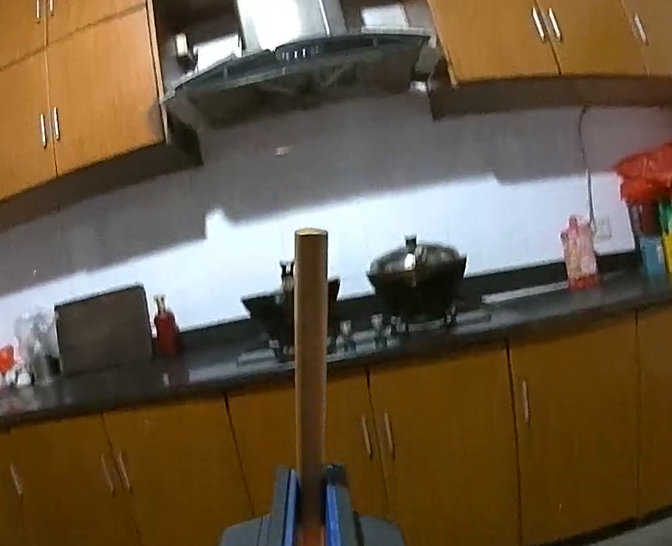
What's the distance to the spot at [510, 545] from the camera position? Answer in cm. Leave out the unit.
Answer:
128
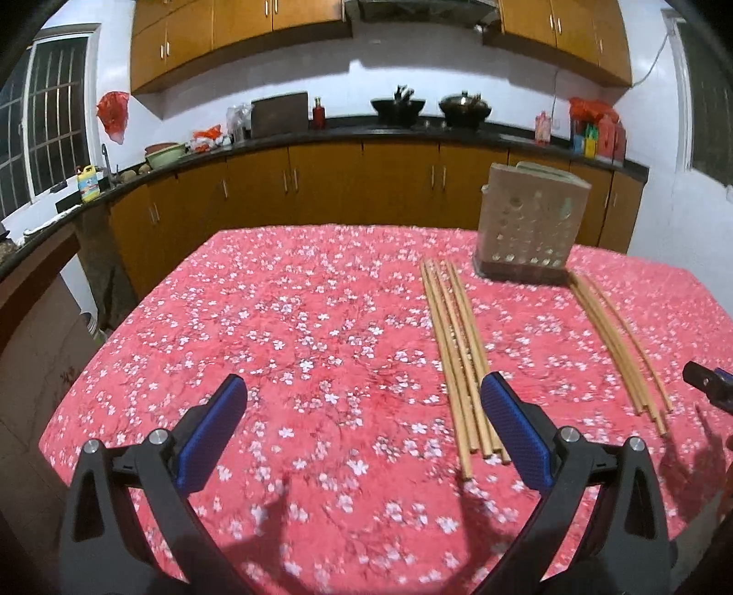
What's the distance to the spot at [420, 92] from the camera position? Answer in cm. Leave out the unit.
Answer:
147
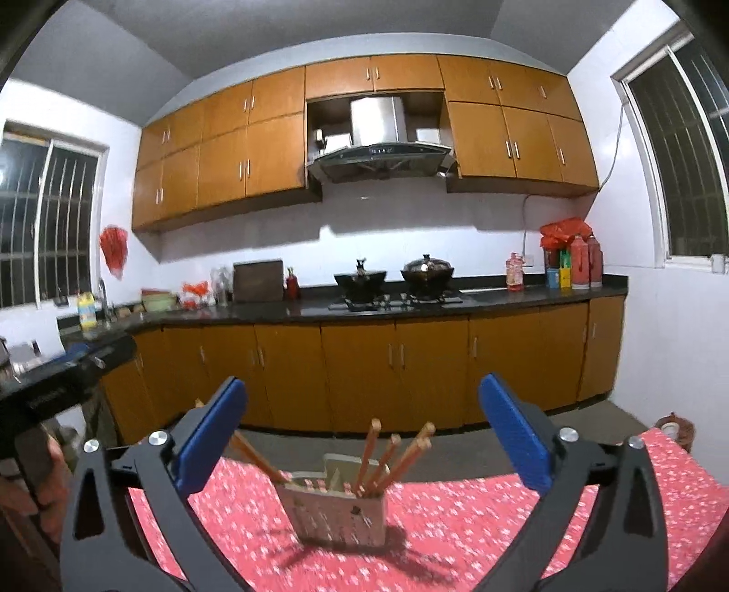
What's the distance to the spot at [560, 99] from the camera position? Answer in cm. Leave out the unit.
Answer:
129
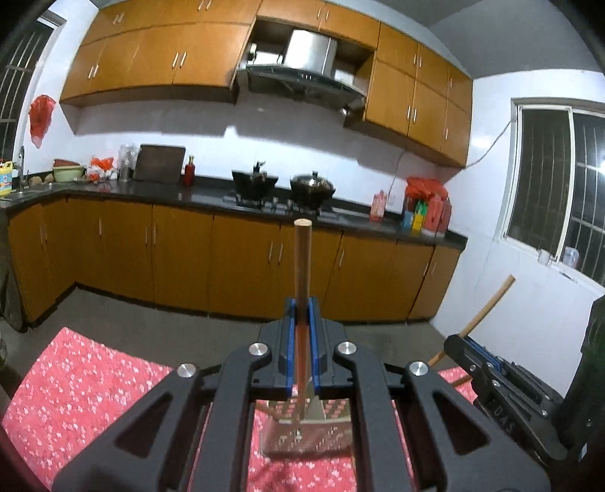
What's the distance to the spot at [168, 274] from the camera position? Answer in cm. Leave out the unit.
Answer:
126
